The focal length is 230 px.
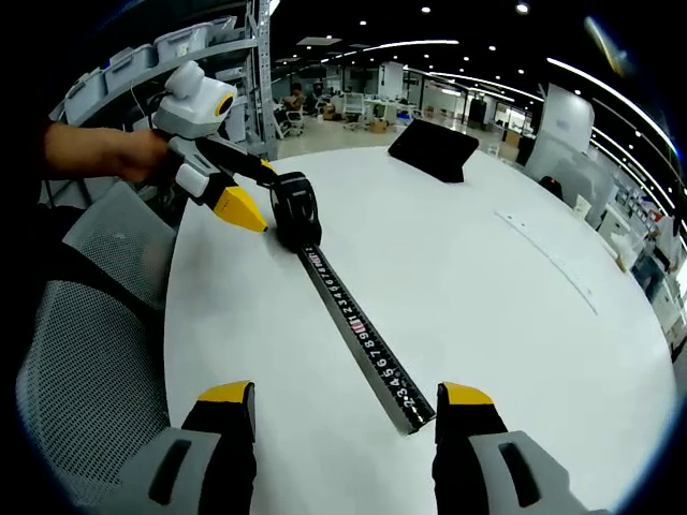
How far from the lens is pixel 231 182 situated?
153 mm

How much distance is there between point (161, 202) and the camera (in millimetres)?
878

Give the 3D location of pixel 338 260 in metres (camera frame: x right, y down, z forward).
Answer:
(-0.009, -0.016, 0.271)

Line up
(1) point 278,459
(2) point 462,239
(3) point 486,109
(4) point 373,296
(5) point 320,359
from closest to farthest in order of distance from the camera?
(1) point 278,459 → (5) point 320,359 → (4) point 373,296 → (2) point 462,239 → (3) point 486,109

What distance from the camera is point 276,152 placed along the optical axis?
3.075 ft

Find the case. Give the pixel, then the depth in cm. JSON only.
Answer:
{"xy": [295, 209], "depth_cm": 24.9}

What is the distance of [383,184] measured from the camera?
42.6 centimetres

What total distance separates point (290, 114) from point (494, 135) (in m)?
4.648

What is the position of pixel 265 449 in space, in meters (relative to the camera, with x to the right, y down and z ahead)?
(-0.062, 0.134, 0.128)

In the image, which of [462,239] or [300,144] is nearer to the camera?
[462,239]

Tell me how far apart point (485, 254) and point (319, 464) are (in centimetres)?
32.5

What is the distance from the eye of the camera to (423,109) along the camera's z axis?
406.1 cm

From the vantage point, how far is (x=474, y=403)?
0.073 metres

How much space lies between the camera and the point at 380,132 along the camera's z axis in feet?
11.741

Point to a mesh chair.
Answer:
(98, 323)

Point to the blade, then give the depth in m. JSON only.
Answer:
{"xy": [354, 323], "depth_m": 0.201}

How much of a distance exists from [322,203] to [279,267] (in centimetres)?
15.7

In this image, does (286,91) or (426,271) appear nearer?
(426,271)

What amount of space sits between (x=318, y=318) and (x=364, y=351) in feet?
0.194

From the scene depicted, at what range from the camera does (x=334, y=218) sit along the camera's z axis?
0.333 m
